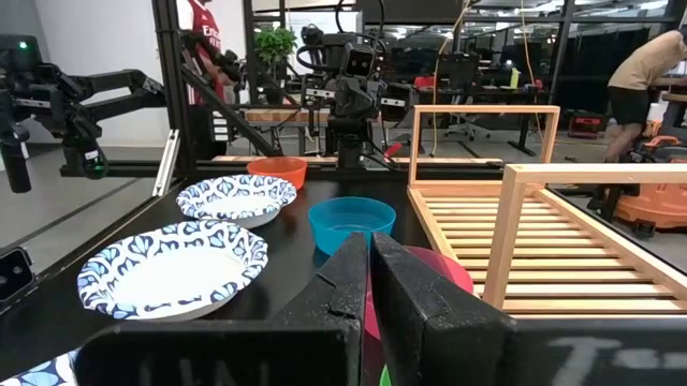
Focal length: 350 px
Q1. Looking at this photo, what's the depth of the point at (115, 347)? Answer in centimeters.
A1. About 3.6 cm

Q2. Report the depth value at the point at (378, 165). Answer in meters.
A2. About 0.751 m

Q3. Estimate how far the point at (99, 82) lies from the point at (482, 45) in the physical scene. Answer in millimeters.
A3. About 3577 mm

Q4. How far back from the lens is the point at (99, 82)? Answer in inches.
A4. About 30.7 in

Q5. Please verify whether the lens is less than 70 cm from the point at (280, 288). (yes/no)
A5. Yes

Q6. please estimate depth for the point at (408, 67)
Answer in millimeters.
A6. About 3461 mm

